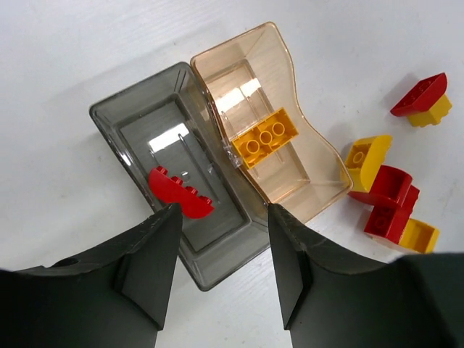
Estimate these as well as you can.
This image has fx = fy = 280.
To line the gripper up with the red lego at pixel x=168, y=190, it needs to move 4.8 centimetres to the left.
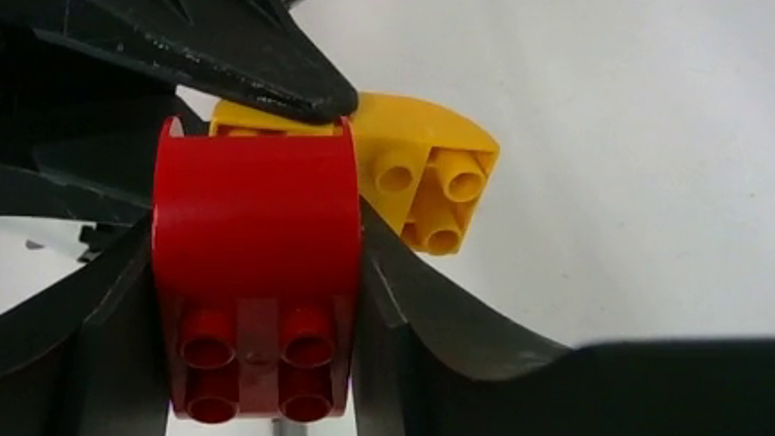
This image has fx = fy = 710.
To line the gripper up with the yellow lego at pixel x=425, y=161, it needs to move 3.5 centimetres to the right.
